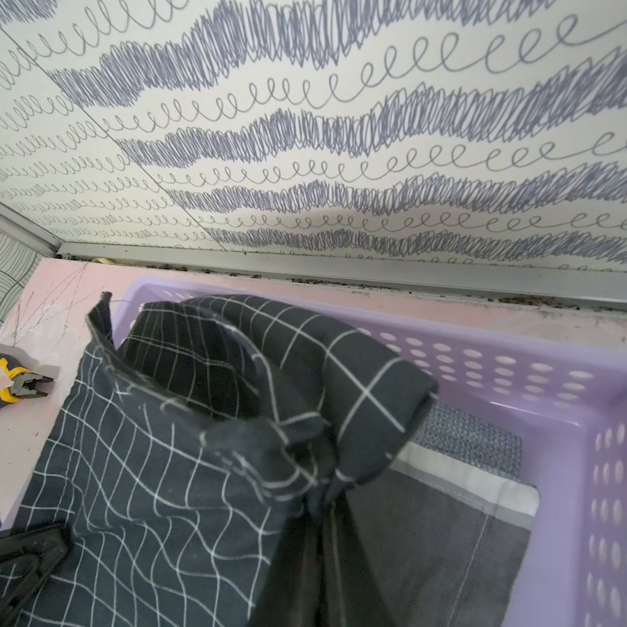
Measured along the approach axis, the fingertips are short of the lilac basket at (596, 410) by 2.9 in.
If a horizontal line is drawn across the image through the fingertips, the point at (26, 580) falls below it.
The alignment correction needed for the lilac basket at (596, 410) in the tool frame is 5.5 in to the right and 1.3 in down.
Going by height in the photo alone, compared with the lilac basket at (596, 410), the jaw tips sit lower.
